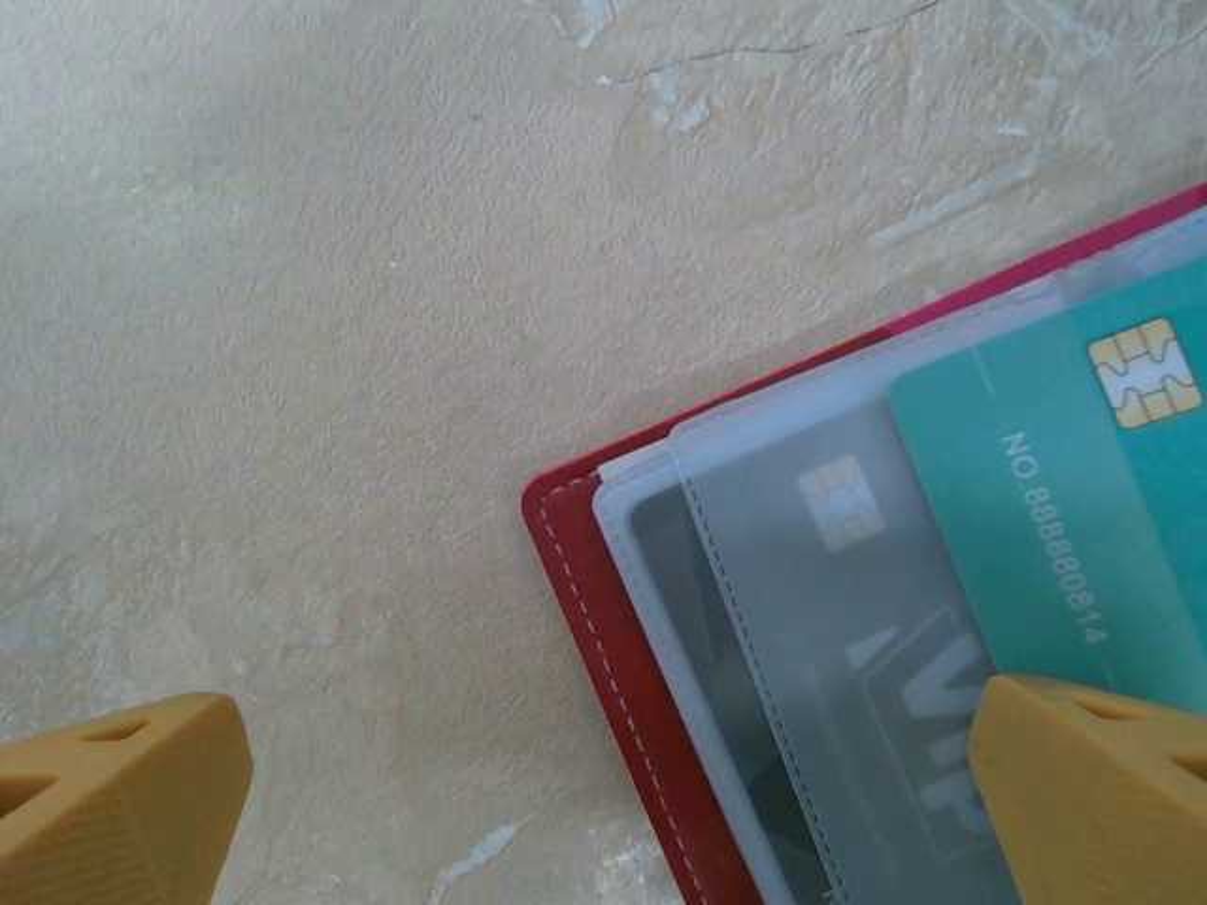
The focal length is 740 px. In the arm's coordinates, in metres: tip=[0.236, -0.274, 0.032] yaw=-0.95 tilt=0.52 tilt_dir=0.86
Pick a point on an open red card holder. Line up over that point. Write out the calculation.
Open red card holder: pixel (576, 621)
Where the gripper would land: (615, 684)
Error right in the image: about -0.006 m
Error up in the image: about 0.009 m
Image right, in the arm's axes = (cos(yaw), sin(yaw)) = (cos(-0.95), sin(-0.95)) = (0.582, -0.813)
Image up, in the arm's axes = (-sin(yaw), cos(yaw)) = (0.813, 0.582)
Move = error right * image right + error up * image up = -0.006 * (0.582, -0.813) + 0.009 * (0.813, 0.582) = (0.004, 0.010) m
Target = tip + move = (0.236, -0.274) + (0.004, 0.010) = (0.240, -0.264) m
Distance to move = sqrt(0.004^2 + 0.010^2) = 0.011 m
Already lined up (within 0.02 m)? 0.011 < 0.02, so yes
